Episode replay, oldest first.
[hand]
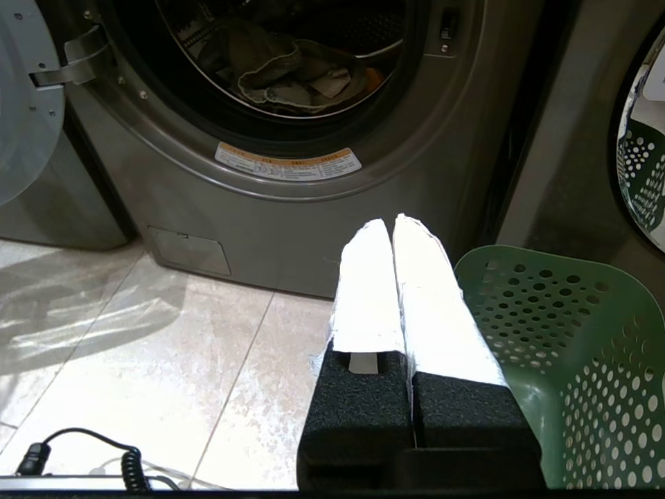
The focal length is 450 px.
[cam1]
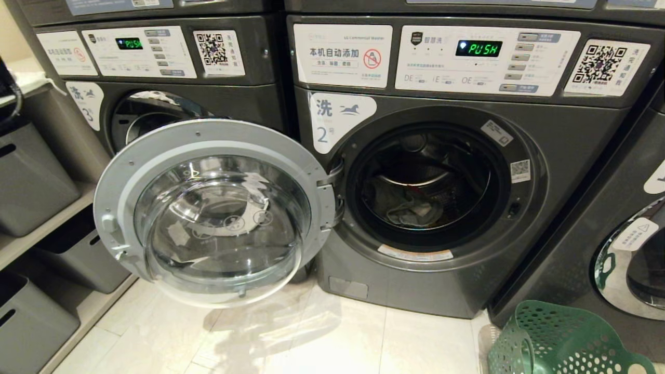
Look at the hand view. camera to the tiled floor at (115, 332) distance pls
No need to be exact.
95 cm
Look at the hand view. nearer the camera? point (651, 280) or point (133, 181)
Point (651, 280)
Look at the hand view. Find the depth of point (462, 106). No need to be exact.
55 cm
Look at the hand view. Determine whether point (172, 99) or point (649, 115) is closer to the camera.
Point (649, 115)
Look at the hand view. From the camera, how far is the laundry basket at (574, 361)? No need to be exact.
73 cm
